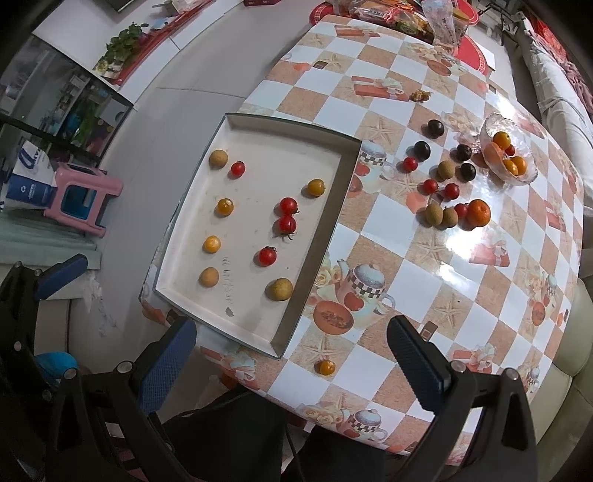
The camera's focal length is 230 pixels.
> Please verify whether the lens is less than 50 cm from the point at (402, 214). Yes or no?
yes
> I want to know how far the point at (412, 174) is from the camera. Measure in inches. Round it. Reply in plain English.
The point at (412, 174) lies at roughly 11 in from the camera.
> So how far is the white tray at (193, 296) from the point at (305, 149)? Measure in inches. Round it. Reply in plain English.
Between the white tray at (193, 296) and the point at (305, 149), the distance is 11 in.
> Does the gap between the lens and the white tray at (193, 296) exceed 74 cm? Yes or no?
no
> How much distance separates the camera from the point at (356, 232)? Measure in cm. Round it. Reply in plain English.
The camera sees the point at (356, 232) at a depth of 28 cm.
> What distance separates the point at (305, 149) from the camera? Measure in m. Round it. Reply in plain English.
The point at (305, 149) appears at a camera distance of 0.30 m.
